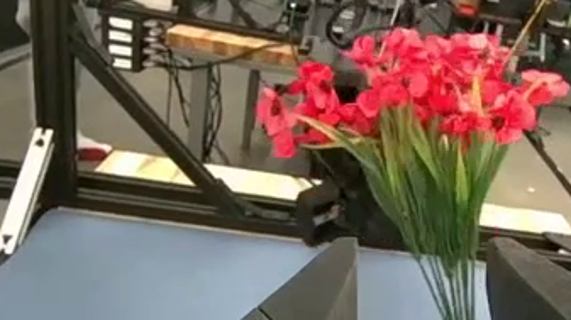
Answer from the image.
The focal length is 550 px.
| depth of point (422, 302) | 65 centimeters |
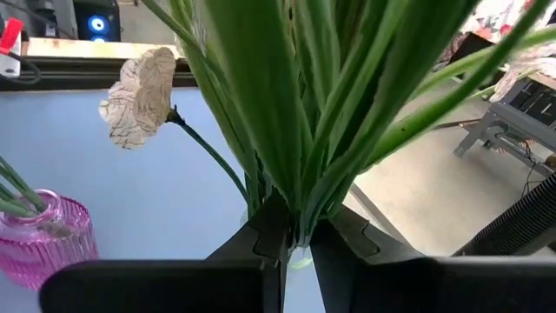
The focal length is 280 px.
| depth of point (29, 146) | 33 centimeters |
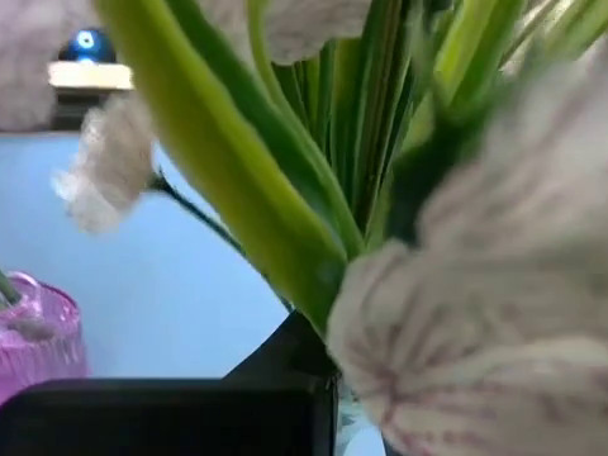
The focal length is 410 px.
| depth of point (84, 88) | 51 centimeters |
